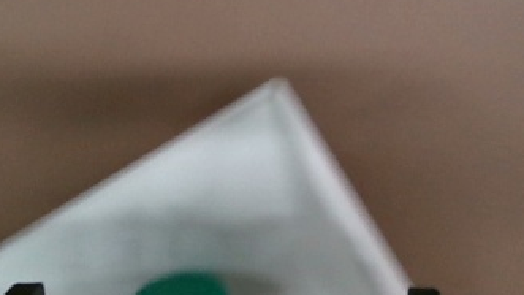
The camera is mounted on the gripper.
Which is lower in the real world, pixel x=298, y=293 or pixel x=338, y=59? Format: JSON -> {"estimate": "pixel x=338, y=59"}
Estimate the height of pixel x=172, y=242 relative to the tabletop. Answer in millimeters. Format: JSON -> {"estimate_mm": 76}
